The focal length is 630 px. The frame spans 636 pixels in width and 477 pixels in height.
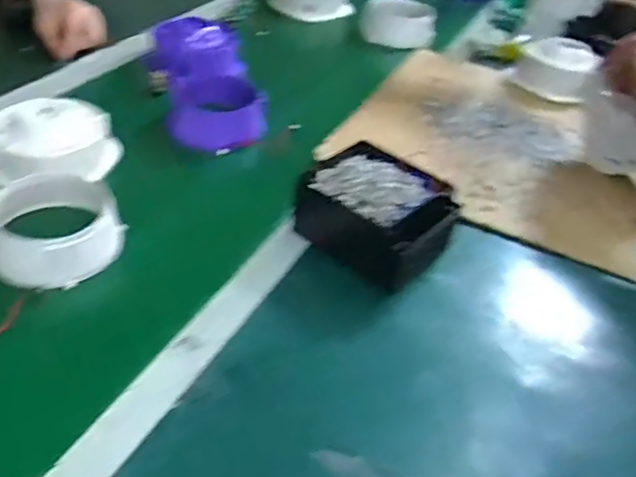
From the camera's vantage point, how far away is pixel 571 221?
80.1 cm

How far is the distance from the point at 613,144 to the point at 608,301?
1.005 ft

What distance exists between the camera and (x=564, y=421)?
0.539 metres

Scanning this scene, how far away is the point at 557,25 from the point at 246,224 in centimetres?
77.2

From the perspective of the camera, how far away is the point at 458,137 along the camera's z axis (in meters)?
0.927

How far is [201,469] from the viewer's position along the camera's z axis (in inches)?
18.19

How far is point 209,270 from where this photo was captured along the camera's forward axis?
2.819ft

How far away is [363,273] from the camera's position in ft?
2.035

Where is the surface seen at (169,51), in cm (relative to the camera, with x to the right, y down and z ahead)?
(-23.2, -29.1, 96.8)

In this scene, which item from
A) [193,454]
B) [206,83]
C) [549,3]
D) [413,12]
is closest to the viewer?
[193,454]

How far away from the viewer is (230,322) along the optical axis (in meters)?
0.556

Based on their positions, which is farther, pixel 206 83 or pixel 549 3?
pixel 549 3

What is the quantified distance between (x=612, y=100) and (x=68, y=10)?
78.2 cm

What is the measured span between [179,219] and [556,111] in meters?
0.599

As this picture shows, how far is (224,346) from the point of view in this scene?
53.8 cm

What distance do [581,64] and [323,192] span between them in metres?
0.619

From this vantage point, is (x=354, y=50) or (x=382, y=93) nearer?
(x=382, y=93)

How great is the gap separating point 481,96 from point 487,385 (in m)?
0.709

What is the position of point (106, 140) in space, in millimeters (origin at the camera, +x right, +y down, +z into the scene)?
(-252, -117, 735)

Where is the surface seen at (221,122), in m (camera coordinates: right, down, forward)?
(-0.129, -0.155, 0.829)

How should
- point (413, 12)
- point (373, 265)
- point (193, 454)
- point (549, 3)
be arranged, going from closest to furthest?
point (193, 454), point (373, 265), point (413, 12), point (549, 3)

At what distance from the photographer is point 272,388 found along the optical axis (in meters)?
0.519
